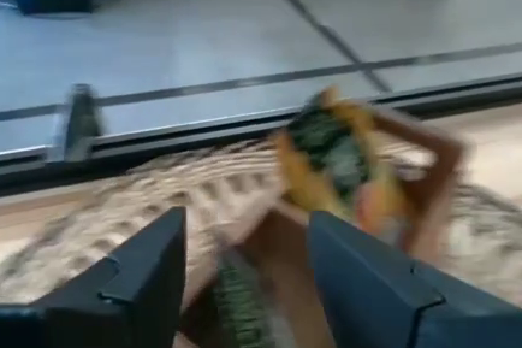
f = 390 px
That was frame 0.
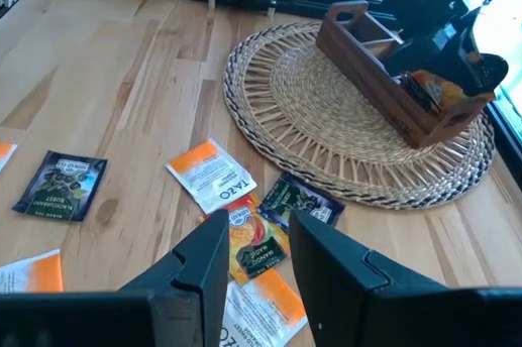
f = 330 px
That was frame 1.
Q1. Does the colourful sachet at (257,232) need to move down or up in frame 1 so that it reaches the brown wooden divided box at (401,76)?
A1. up

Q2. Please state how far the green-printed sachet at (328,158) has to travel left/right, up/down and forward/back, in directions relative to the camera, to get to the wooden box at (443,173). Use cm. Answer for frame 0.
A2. right: 6.5, down: 0.8 and forward: 1.5

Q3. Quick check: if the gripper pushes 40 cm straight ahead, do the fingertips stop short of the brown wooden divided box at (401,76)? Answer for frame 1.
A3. nope

